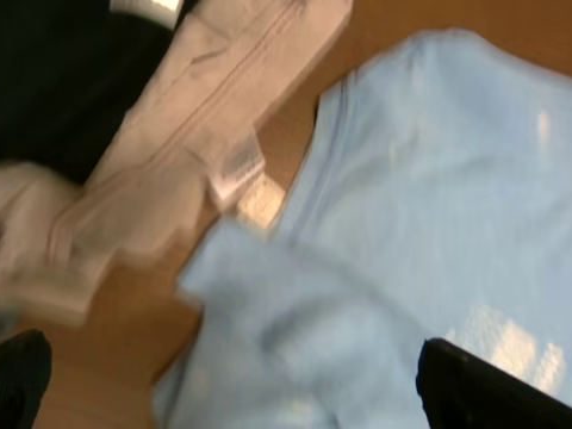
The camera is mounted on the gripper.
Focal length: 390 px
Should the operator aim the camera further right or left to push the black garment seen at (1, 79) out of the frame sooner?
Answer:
right
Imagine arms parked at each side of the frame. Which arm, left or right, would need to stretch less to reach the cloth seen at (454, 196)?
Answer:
right
